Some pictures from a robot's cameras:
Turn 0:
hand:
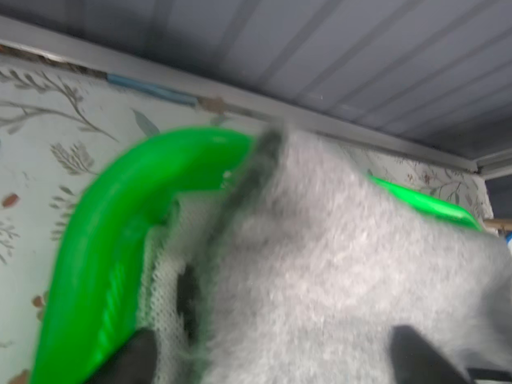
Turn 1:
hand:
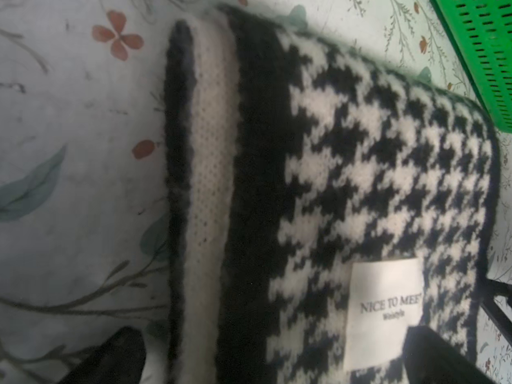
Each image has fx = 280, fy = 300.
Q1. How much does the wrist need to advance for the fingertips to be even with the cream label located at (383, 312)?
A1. about 20 mm

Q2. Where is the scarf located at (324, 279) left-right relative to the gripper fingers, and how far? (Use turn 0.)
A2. 29 mm to the right

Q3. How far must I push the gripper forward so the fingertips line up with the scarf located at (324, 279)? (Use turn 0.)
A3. about 46 mm

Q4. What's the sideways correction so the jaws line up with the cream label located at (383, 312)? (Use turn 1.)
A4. 49 mm to the right

